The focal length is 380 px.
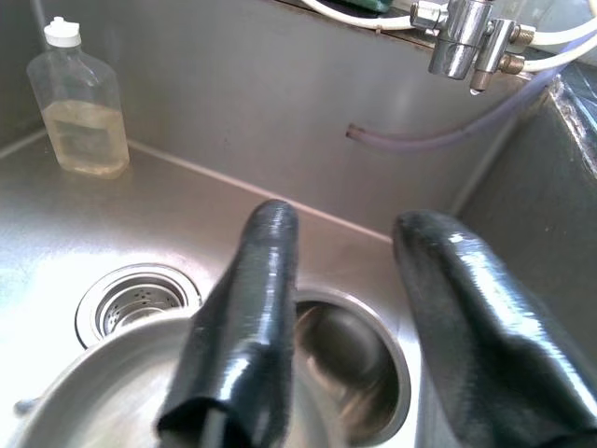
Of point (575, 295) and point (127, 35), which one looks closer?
point (575, 295)

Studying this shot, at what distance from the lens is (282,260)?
0.071 metres

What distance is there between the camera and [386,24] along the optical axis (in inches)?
12.12

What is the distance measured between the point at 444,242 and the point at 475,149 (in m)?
0.318

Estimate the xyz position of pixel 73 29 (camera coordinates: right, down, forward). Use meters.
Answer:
(-0.212, -0.176, 0.353)

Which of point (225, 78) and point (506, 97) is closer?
point (506, 97)

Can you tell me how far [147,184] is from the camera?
456 millimetres

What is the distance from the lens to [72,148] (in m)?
0.424

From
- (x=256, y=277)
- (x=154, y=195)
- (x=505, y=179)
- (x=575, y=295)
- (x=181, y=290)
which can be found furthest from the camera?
(x=154, y=195)

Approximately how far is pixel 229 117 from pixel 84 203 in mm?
189

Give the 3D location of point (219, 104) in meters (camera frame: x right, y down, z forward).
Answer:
(-0.086, -0.124, 0.414)

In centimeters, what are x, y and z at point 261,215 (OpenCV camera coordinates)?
(-0.9, 0.0, 9.1)

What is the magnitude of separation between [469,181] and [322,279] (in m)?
0.178

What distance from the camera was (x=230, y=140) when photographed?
0.438 metres

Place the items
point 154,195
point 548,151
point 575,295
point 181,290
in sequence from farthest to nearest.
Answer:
point 154,195
point 181,290
point 548,151
point 575,295

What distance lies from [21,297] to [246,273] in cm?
36.1

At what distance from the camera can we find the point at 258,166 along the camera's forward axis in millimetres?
447

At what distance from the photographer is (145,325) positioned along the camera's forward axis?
0.628 ft

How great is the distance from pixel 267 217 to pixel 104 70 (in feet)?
1.288

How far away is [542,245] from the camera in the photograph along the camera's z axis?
216mm

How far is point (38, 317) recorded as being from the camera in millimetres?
322

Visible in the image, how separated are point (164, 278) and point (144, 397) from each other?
20.2 cm

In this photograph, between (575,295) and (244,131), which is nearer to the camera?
(575,295)
